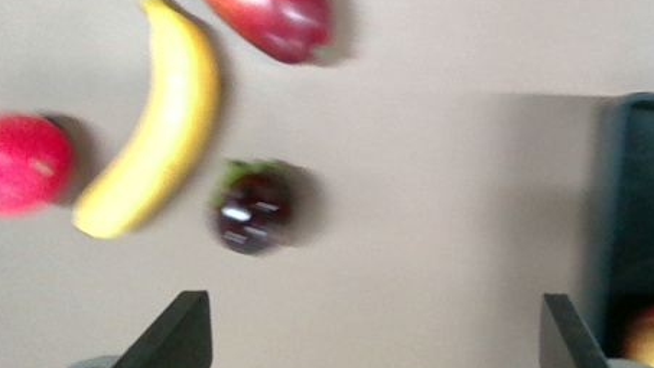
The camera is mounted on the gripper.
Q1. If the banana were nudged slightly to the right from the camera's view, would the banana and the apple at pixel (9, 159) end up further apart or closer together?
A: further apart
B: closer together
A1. A

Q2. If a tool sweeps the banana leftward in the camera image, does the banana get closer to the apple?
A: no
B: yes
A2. B

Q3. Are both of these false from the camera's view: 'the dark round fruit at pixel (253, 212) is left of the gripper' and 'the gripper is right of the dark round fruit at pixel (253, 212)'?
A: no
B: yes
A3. A

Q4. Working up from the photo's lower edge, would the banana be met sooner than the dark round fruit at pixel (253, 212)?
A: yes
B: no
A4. B

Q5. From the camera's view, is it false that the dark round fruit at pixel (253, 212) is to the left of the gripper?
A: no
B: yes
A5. A

